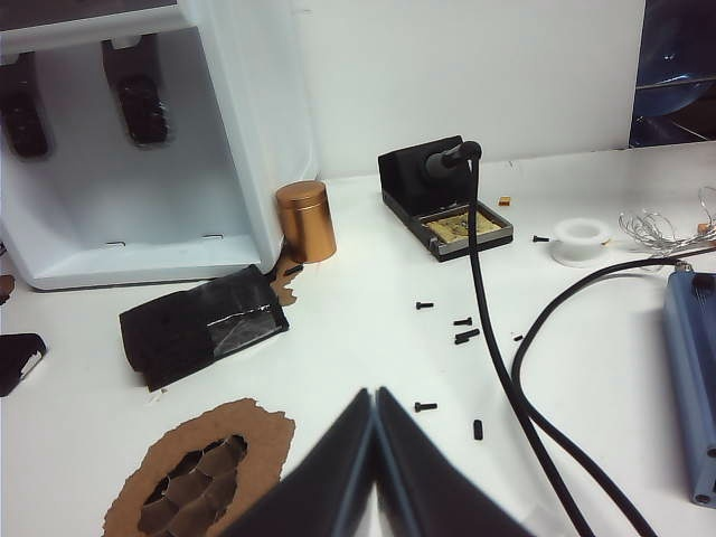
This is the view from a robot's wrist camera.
- Is the point at (79, 92) more in the foreground than the point at (120, 476)? Reply YES or NO.
- NO.
- Which is closer to where the photo was taken from, the point at (377, 298) or the point at (223, 219)?
- The point at (377, 298).
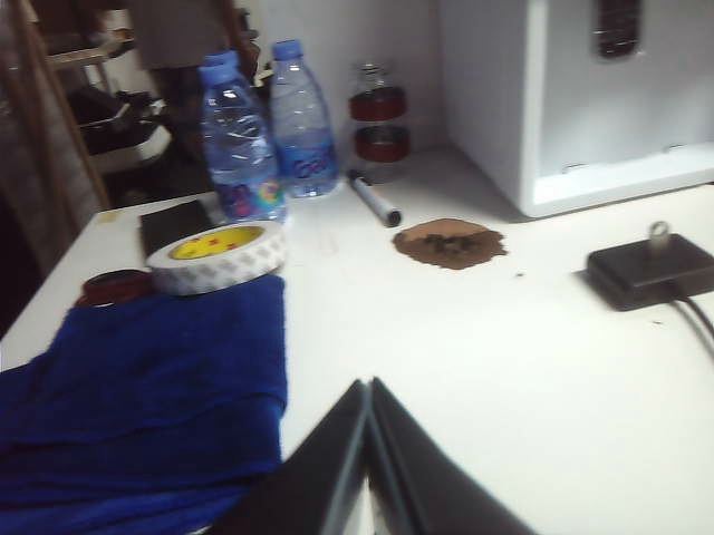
- Is the point at (392, 379) more in the foreground than the point at (466, 231)? Reply YES or NO.
- YES.
- Which is closer to where the photo was taken from, the point at (228, 474) or the point at (669, 331)?
- The point at (228, 474).
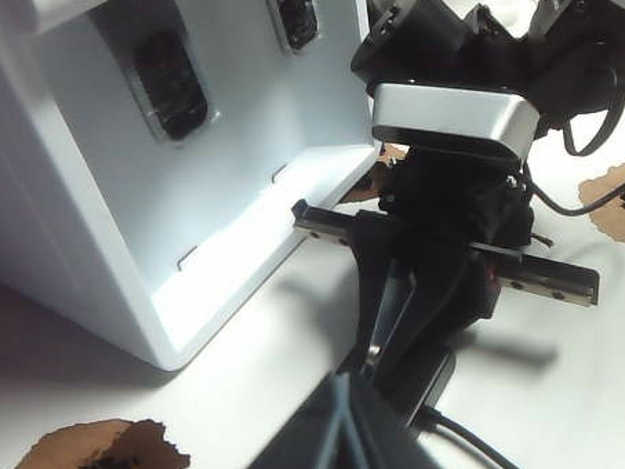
- Which is closer to where the photo was taken from, the point at (512, 375) or the point at (295, 265)?
- The point at (512, 375).
